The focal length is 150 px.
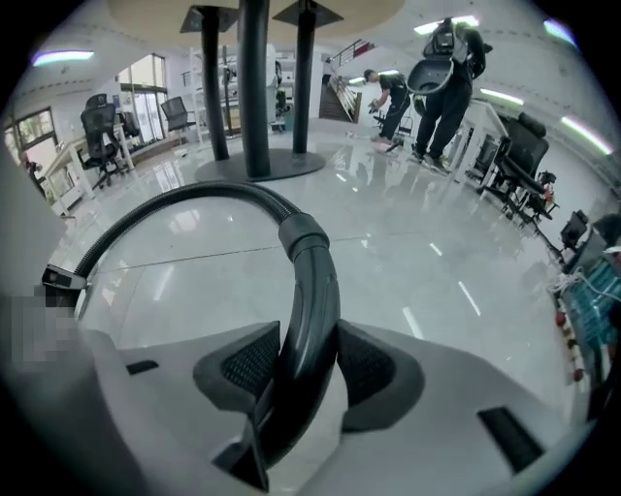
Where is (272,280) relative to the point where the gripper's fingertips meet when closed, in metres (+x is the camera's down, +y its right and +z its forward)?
(-0.016, -0.040, 0.073)

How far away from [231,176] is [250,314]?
0.454 metres

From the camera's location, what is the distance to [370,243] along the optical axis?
0.781ft

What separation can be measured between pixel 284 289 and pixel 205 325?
10.1 cm

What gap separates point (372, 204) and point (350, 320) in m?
0.289

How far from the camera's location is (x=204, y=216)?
0.885 ft

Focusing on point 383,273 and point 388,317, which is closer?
point 388,317

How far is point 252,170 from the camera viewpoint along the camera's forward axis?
384 millimetres

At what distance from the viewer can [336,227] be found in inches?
10.30

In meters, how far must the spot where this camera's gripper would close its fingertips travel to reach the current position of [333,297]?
0.031

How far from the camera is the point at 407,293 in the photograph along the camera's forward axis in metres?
0.175

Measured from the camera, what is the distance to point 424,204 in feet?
1.261

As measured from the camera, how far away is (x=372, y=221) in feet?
0.937

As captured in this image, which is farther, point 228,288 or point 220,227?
point 220,227

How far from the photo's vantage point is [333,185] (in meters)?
0.400

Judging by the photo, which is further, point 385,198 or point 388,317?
point 385,198

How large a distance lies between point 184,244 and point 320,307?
25.7cm

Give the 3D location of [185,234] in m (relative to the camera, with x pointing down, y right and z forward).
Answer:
(-0.032, -0.235, 0.229)

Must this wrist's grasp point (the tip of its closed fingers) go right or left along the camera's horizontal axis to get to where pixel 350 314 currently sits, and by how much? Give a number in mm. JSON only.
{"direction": "right", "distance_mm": 53}

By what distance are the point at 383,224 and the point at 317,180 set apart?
0.244 metres

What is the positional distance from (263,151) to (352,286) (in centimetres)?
41.4

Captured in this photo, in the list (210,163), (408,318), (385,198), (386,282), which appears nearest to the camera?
(408,318)

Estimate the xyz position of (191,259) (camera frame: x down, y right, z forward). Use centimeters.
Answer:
(1.2, -18.4, 19.3)

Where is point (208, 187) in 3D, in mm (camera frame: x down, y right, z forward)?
(-166, -262, 317)

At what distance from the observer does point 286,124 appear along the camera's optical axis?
2.114m

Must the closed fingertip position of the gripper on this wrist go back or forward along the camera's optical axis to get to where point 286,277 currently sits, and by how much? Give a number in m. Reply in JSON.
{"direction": "forward", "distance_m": 0.077}

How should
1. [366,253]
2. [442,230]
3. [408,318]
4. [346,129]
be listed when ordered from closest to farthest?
1. [408,318]
2. [366,253]
3. [442,230]
4. [346,129]
